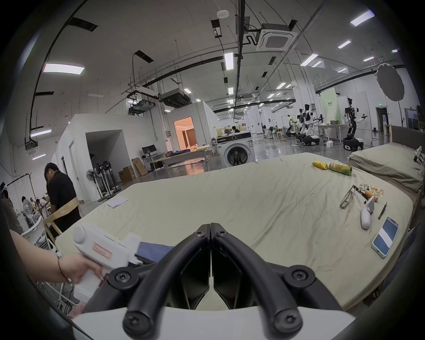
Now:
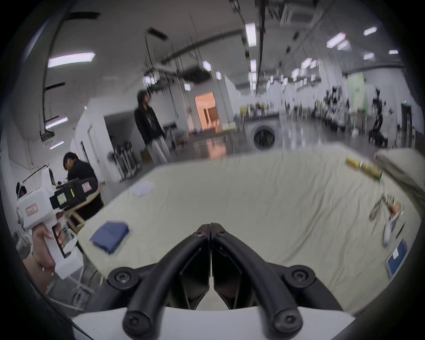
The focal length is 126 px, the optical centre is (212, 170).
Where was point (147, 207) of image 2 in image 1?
[119, 216]
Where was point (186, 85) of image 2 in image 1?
[166, 109]
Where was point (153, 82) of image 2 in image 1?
[135, 103]
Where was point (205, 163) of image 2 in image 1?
[177, 179]
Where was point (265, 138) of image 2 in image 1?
[239, 156]
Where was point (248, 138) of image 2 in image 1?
[222, 155]
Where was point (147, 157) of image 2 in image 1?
[126, 178]
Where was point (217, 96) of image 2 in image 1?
[195, 120]
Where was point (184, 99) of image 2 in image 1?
[163, 122]
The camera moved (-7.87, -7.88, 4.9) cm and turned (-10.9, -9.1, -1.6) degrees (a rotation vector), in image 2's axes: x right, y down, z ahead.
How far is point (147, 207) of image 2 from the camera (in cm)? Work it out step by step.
Same point in image 1: (119, 216)
Lens distortion: too large to triangulate
Estimated depth ≈ 65.7 cm
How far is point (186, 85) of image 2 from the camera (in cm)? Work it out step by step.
Same point in image 1: (166, 109)
Lens distortion: too large to triangulate
Estimated depth ≈ 607.4 cm
